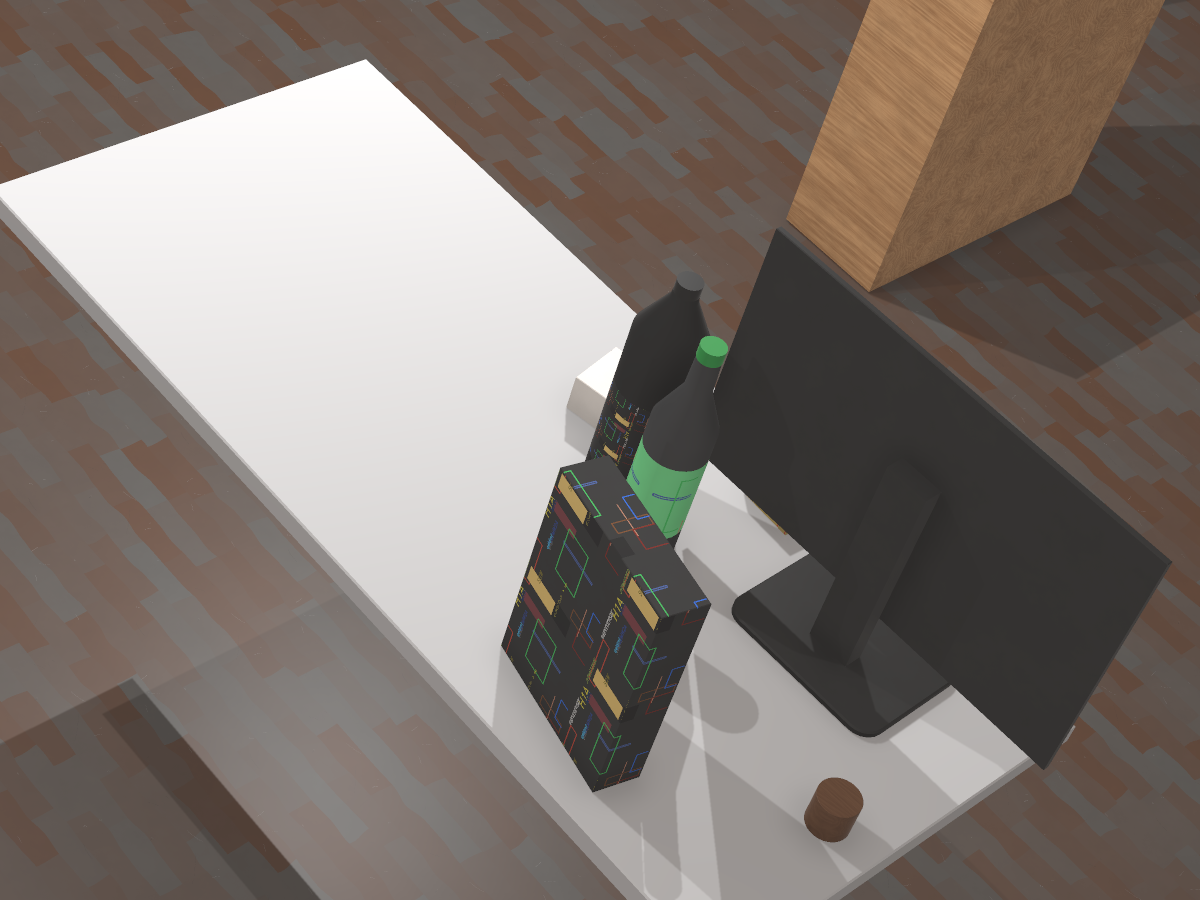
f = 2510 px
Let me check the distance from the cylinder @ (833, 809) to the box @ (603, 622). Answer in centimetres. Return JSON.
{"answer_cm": 32}

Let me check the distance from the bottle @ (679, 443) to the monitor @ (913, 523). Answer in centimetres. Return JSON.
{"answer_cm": 26}

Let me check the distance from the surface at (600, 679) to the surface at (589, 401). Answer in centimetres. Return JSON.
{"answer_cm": 50}

